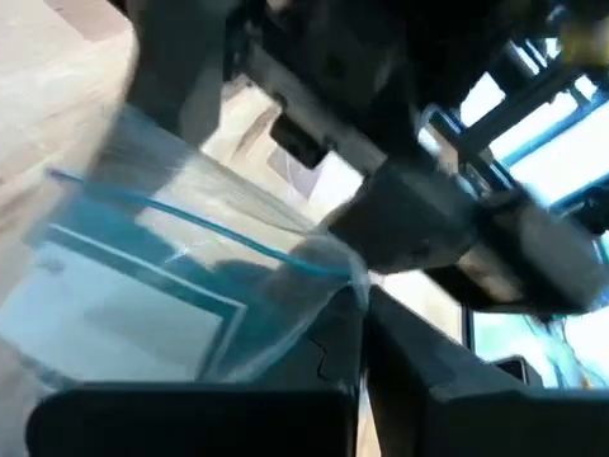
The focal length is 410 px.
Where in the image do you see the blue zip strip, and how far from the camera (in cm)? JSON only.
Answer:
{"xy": [343, 269], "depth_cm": 10.9}

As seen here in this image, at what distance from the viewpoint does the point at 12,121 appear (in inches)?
7.98

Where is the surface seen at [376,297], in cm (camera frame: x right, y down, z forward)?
(1.6, 1.6, 9.2)

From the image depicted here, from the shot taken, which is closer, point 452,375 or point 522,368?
point 452,375

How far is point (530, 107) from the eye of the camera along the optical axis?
1.869 feet

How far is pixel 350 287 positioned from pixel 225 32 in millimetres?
72

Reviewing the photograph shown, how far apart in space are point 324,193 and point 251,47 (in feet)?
0.746

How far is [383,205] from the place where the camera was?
0.117 m

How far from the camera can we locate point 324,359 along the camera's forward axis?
64 millimetres

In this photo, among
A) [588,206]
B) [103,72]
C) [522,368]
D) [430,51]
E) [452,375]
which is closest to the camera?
[452,375]

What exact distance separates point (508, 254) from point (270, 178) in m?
0.214

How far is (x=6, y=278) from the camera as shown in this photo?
6.48 inches

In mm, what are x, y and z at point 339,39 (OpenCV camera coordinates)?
(9, -51, 112)

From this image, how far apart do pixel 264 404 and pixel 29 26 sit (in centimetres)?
29.0

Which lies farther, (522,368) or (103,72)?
(522,368)

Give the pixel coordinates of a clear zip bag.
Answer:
[155, 292]

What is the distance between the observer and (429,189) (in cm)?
11.4

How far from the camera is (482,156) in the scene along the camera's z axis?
626 mm

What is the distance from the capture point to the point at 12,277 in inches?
6.52
